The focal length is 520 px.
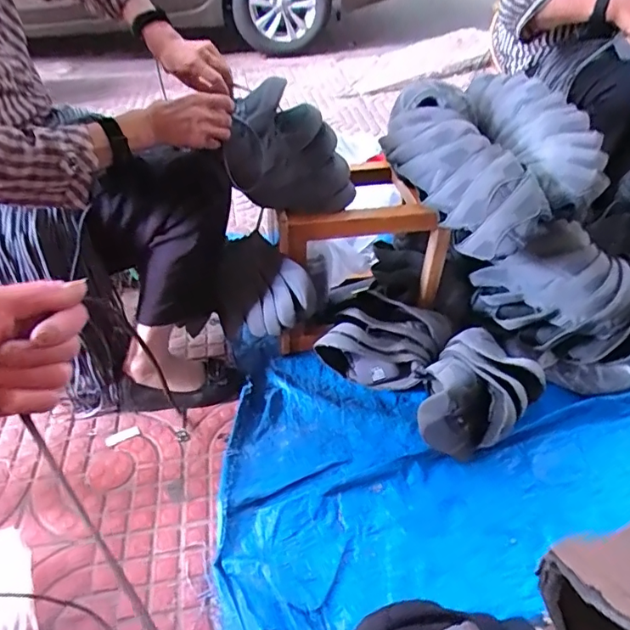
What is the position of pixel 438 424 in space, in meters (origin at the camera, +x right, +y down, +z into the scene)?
(0.207, 0.183, 0.865)

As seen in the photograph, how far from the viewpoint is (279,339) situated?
41.64 inches

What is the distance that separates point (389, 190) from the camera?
1.135m

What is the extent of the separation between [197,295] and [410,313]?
40.3cm

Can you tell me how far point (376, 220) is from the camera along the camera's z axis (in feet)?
2.979

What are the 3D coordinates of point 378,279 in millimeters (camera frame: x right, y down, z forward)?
(135, -75, 1101)

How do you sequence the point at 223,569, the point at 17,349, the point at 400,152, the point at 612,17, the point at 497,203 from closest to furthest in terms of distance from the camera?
1. the point at 17,349
2. the point at 223,569
3. the point at 497,203
4. the point at 400,152
5. the point at 612,17

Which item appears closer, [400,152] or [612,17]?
[400,152]

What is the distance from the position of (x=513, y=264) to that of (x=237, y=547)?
686mm

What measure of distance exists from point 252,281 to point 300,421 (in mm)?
270

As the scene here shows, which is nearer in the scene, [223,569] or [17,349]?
[17,349]

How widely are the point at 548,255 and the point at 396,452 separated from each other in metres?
0.441

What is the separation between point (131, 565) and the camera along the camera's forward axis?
0.737 m

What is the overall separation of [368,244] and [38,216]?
28.36 inches

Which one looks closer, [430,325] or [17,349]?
[17,349]

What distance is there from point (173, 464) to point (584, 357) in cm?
76.0

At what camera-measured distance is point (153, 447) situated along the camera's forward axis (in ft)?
2.946

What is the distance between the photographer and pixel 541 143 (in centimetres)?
87.2

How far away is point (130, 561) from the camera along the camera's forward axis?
0.741m

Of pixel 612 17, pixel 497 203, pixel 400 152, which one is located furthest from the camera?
pixel 612 17

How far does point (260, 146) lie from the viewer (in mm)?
841

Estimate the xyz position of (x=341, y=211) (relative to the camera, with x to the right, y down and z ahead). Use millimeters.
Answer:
(47, -182, 910)

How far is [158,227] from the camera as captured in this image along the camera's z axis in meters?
0.776
